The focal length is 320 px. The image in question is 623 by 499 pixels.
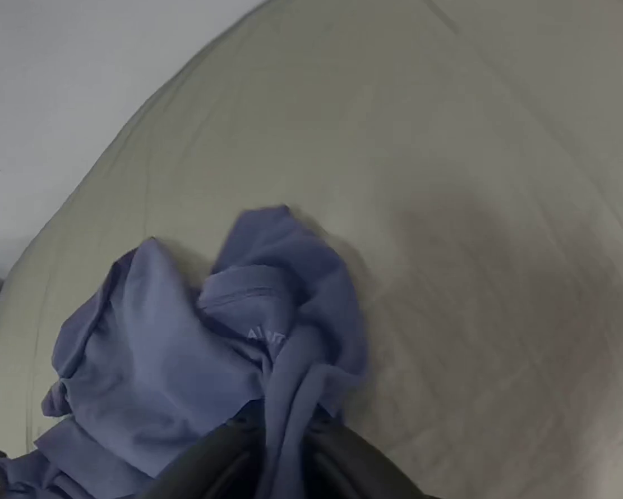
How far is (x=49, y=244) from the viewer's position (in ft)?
2.029

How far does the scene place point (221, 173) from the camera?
27.0 centimetres

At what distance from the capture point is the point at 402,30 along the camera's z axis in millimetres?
231

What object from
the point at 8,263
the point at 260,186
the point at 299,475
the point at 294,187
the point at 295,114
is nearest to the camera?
the point at 299,475

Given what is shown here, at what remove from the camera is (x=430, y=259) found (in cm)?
14.2

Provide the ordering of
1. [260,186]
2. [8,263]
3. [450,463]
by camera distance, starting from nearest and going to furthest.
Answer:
[450,463]
[260,186]
[8,263]

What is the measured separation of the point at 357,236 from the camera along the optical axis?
0.168 metres

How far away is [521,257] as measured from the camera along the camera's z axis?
12.0 cm

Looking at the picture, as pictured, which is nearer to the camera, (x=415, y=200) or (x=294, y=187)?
(x=415, y=200)

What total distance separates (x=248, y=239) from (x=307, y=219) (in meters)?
0.041

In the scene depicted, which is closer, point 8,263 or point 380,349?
point 380,349

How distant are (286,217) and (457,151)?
0.107m

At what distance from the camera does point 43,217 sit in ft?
2.843

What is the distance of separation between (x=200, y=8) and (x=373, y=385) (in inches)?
32.62

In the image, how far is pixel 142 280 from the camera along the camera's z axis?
0.222 metres

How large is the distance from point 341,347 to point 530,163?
0.129 m

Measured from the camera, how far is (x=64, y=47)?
0.529 m

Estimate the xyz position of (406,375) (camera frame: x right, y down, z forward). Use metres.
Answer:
(0.041, 0.053, 0.125)

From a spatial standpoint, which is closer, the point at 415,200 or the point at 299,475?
the point at 299,475

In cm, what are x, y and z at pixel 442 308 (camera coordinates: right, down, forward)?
(5.7, 2.5, 13.0)

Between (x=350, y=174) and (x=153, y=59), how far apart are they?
29.62 inches

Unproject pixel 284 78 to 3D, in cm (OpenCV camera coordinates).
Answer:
(-2.5, -17.4, 29.5)
